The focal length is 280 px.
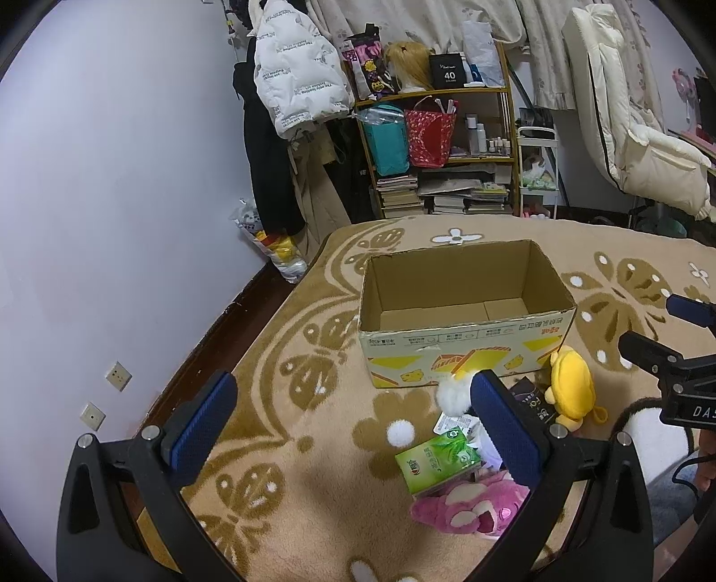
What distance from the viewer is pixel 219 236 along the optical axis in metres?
1.150

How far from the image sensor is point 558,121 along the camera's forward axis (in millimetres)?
919

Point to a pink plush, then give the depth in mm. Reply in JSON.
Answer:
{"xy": [470, 508], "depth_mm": 163}

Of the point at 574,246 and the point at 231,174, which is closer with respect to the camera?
the point at 574,246

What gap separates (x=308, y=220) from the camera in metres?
1.265

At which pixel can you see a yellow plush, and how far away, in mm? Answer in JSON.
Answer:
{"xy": [571, 381], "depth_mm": 225}

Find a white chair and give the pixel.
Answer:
(627, 134)

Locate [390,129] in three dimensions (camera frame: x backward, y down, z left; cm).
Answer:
(-100.4, -67.9, -15.3)

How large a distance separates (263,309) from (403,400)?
1.154 meters

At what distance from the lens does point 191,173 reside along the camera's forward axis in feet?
3.146

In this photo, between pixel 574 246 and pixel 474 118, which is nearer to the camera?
pixel 574 246

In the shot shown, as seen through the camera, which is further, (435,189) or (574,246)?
(435,189)

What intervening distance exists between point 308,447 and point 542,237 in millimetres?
613

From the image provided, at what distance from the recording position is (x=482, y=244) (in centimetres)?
34.9

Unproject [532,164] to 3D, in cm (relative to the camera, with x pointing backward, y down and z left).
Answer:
(-98.6, -59.4, -82.8)

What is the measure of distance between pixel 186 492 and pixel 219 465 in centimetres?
7.4

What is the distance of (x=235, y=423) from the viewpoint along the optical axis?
35.4 cm

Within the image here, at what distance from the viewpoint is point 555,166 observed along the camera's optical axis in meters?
1.065

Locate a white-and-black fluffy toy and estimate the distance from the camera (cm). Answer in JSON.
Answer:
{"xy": [452, 396], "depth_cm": 28.1}

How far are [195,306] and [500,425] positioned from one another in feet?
4.083

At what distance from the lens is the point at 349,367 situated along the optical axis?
1.269ft

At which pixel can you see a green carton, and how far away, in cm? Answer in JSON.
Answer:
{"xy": [436, 466], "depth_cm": 22.1}

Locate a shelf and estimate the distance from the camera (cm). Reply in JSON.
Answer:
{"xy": [434, 92], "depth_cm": 89.9}
